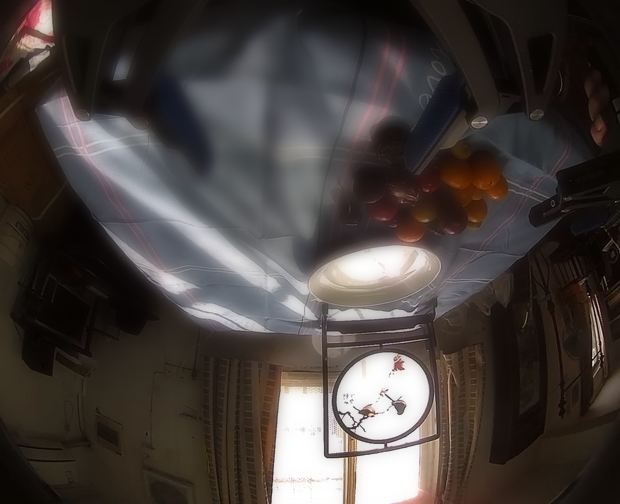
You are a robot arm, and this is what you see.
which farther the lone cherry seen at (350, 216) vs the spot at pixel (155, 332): spot at pixel (155, 332)
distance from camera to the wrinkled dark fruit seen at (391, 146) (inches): 8.3
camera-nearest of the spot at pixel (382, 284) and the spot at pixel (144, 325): spot at pixel (382, 284)
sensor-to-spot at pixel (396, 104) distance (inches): 7.0
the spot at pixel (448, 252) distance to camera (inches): 15.5
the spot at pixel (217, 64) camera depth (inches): 5.6
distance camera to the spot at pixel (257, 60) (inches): 5.7
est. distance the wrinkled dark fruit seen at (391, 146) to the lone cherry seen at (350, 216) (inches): 4.5
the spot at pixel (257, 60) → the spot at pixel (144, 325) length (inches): 57.0
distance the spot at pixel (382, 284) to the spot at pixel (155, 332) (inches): 55.1
